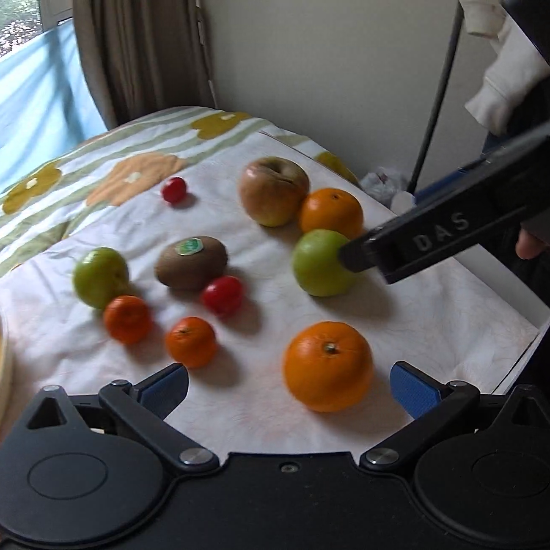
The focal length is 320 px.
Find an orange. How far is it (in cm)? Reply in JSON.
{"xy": [328, 366], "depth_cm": 17.1}
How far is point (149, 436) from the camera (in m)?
0.067
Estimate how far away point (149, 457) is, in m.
0.057
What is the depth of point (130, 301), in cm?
21.9
